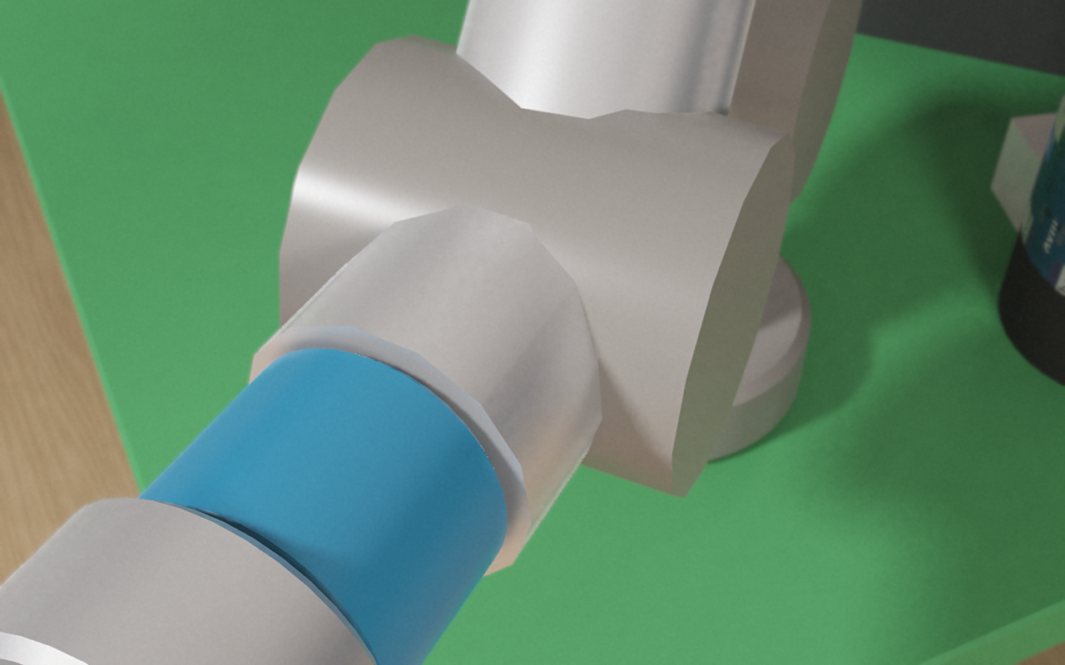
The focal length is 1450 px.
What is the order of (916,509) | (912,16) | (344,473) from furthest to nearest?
1. (912,16)
2. (916,509)
3. (344,473)

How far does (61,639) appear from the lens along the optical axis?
20.2 cm

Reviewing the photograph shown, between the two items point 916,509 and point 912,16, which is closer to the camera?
point 916,509

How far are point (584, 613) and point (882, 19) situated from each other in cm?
36.0

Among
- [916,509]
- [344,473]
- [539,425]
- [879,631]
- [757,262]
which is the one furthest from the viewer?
[916,509]

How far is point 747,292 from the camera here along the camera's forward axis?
31.8 centimetres

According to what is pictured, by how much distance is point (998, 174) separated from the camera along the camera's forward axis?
2.037 feet

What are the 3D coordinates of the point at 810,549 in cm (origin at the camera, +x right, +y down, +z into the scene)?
(9.5, 7.5, 49.8)

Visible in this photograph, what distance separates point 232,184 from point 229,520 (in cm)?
42.2

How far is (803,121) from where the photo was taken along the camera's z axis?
0.421 m

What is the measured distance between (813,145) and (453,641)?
0.645 ft

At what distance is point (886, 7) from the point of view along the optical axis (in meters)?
0.693

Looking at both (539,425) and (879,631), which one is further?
(879,631)

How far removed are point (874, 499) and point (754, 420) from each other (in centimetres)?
5.0

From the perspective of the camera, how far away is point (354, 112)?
30.0cm

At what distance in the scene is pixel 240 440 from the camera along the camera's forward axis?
24.3 cm

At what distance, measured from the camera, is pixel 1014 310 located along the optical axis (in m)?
0.558

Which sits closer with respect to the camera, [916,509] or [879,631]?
[879,631]

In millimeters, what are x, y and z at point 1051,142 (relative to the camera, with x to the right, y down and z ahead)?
(185, -68, 519)

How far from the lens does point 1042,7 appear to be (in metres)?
0.665

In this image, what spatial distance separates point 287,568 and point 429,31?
52.5cm

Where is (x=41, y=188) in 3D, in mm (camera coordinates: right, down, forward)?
(-212, -62, 629)

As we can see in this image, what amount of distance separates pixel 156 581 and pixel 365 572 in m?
0.035
